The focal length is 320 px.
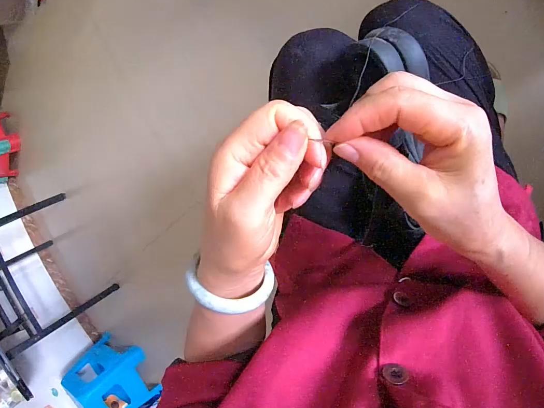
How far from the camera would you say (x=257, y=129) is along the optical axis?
0.560 feet

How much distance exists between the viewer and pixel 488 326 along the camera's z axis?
18.5 cm

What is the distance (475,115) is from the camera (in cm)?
12.7

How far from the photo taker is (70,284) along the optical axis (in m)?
1.70

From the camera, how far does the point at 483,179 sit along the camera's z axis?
13.4 cm

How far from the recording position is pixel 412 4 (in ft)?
0.84

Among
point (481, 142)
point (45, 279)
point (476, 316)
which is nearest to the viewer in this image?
point (481, 142)

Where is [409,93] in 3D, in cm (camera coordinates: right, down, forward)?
(6.5, -5.2, 13.5)

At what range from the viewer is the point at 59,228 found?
5.138 feet

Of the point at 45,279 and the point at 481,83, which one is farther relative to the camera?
the point at 45,279

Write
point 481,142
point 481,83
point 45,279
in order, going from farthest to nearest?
point 45,279 > point 481,83 > point 481,142

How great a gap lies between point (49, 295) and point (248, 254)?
221.3 cm

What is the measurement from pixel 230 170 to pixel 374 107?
0.276 feet

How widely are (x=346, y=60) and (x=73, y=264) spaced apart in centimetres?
193.5

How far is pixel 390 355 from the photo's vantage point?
0.20 metres

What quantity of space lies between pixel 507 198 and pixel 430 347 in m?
0.17

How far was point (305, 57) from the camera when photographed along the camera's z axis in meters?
0.28

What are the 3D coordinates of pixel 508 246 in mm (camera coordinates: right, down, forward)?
(145, 29, 156)

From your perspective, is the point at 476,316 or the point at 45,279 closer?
the point at 476,316

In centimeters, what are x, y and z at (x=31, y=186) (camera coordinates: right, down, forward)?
(-149.7, -7.9, 157.4)

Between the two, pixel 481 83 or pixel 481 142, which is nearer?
pixel 481 142

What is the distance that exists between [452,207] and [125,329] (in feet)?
6.18

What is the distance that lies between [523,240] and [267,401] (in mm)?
202
